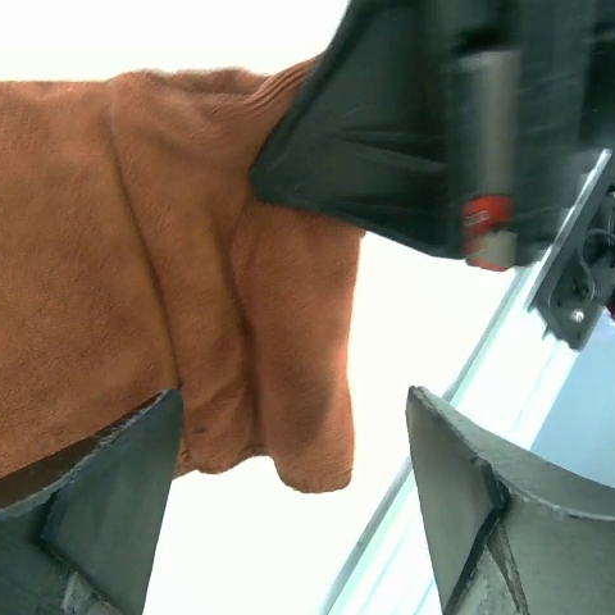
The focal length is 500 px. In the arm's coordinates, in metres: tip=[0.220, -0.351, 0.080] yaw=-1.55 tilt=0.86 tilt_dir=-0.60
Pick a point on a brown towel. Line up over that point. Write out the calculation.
Brown towel: pixel (98, 259)
Going straight down, the gripper lands at: (246, 367)
Offset right in the picture ≈ -0.043 m
Offset up in the picture ≈ 0.038 m
Picture right, in the arm's axes = (cos(yaw), sin(yaw)) = (cos(-1.55), sin(-1.55)) = (0.021, -1.000)
Picture up, in the arm's axes = (-sin(yaw), cos(yaw)) = (1.000, 0.021)
Move = offset right × picture right + offset up × picture up = -0.043 × (0.021, -1.000) + 0.038 × (1.000, 0.021) = (0.037, 0.044) m
Goal = tip + move = (0.220, -0.351) + (0.037, 0.044) = (0.257, -0.307) m
Distance to move = √(0.037² + 0.044²) = 0.057 m
Lined up to begin with (within 0.02 m)? 0.057 ≥ 0.02, so no
